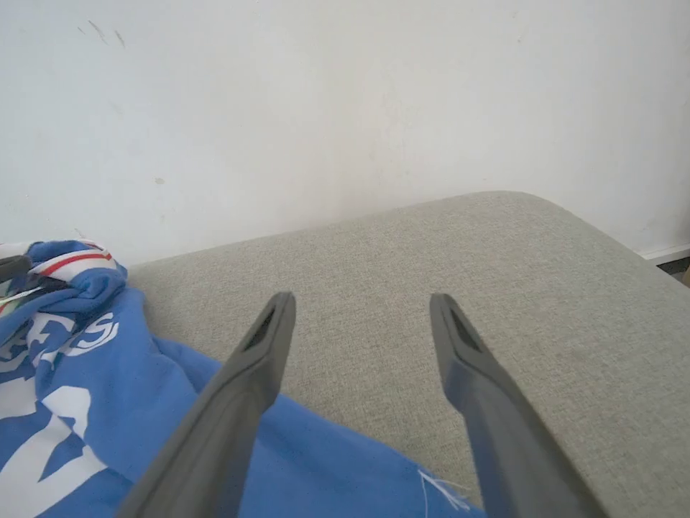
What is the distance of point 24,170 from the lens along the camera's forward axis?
0.43 metres

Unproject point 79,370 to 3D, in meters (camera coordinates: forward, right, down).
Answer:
(0.213, -0.159, 0.067)

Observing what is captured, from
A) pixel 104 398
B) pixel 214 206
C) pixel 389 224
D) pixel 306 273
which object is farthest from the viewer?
pixel 214 206

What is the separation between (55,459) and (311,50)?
412mm

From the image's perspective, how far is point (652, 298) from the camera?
0.782ft

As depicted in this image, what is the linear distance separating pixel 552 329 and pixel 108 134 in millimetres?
485

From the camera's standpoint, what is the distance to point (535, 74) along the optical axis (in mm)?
441

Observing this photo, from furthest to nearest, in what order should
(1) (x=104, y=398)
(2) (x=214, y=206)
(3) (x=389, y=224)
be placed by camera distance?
(2) (x=214, y=206), (3) (x=389, y=224), (1) (x=104, y=398)

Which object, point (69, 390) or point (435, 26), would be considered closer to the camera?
point (69, 390)

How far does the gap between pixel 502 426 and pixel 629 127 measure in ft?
2.01

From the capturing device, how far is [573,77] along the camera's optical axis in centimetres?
44.8

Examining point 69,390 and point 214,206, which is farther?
point 214,206

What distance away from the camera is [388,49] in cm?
40.9

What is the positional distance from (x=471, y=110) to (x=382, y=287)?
11.74 inches

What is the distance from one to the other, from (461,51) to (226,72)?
266 millimetres

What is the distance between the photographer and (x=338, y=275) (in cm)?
31.1

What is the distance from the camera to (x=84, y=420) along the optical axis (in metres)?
0.19

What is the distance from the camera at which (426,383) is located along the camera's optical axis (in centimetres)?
20.4

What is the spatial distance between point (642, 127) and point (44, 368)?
72.3 centimetres

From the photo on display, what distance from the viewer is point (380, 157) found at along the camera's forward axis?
47.1 centimetres

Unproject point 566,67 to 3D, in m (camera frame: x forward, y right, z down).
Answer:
(0.441, 0.279, -0.242)

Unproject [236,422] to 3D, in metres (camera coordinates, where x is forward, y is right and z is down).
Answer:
(0.076, -0.024, 0.036)

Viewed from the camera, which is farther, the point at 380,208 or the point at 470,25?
the point at 380,208
